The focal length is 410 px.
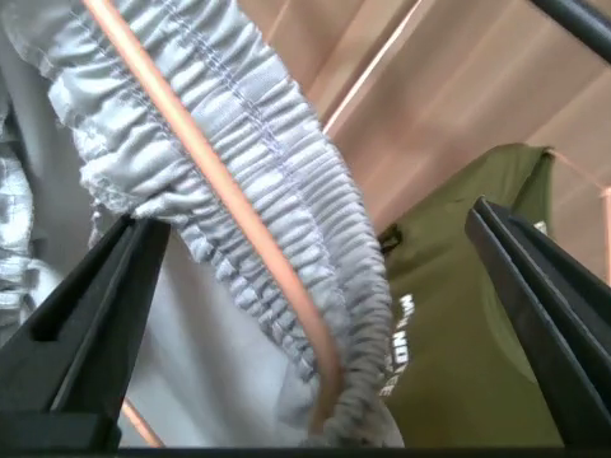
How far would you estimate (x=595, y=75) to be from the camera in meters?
0.500

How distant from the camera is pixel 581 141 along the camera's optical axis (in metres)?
0.534

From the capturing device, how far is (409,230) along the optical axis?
23.51 inches

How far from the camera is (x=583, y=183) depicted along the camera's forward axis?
55.1 centimetres

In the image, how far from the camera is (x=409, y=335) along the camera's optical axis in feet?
1.568

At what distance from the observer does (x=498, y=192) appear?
463mm

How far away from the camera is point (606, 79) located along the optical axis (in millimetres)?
496

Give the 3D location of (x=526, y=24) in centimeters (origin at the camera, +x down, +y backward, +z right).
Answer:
(-25.5, -51.7, 27.5)

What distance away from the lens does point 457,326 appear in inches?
16.58

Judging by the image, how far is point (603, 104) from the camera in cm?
50.6
